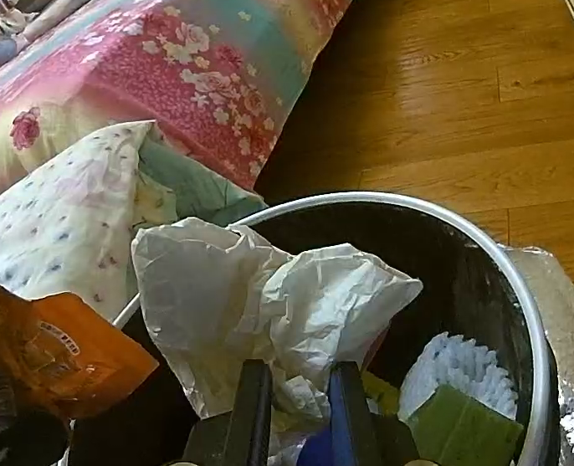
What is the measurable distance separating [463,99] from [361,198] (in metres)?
0.915

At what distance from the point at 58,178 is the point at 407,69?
101.3 centimetres

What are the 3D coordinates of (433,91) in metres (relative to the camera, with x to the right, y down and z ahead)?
(0.323, -0.314, 1.083)

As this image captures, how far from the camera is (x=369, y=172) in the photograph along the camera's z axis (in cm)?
99.2

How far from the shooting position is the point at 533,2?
3.917 feet

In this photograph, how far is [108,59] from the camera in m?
0.689

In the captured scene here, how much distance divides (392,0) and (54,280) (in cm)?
154.6

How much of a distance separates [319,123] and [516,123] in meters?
0.461

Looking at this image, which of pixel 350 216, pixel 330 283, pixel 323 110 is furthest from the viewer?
pixel 323 110

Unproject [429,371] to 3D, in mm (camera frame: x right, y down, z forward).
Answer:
(64, 62, 219)

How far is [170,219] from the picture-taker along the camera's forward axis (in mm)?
404

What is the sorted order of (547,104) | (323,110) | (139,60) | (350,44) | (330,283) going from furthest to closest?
(350,44)
(323,110)
(547,104)
(139,60)
(330,283)

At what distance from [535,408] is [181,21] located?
0.842m

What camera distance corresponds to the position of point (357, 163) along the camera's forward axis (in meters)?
1.024

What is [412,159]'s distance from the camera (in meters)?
0.965

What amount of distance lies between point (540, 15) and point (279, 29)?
69.3 cm

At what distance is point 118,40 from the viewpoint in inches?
28.28

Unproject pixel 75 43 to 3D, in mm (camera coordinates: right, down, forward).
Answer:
(-361, -324, 788)

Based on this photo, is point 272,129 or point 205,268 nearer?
point 205,268

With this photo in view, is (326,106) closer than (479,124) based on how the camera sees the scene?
No

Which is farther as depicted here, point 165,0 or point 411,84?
point 411,84

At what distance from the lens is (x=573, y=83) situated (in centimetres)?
91.1

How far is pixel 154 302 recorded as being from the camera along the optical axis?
0.129 m
